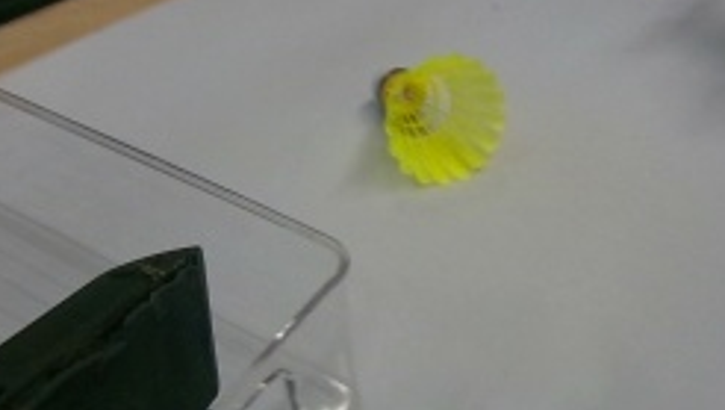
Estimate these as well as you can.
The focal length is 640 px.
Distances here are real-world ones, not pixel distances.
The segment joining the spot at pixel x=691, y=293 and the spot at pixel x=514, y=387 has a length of 9.6 centimetres.
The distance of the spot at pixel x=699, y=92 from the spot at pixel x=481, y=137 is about 16.1 centimetres.
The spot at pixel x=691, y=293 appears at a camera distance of 26.2 centimetres.
